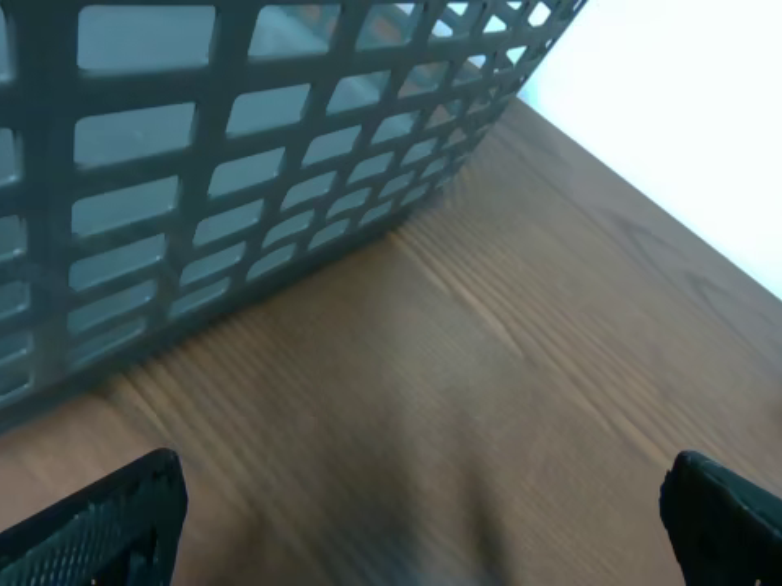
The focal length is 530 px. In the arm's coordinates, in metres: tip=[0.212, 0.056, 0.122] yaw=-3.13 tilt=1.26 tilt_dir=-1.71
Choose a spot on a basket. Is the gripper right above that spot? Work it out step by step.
Basket: at (222, 147)
Going straight down, the gripper lands: below the image
Error right in the image ≈ -0.054 m
Error up in the image ≈ 0.079 m
Image right, in the arm's axes = (cos(yaw), sin(yaw)) = (cos(-3.13), sin(-3.13)) = (-1.000, -0.012)
Image up, in the arm's axes = (-sin(yaw), cos(yaw)) = (0.012, -1.000)
Move = error right × image right + error up × image up = -0.054 × (-1.000, -0.012) + 0.079 × (0.012, -1.000) = (0.055, -0.078) m
New position = tip + move = (0.212, 0.056) + (0.055, -0.078) = (0.267, -0.022) m
Length of the move = √(0.055² + (-0.078)²) = 0.095 m
Lined up (within 0.02 m)? 0.095 ≥ 0.02, so no
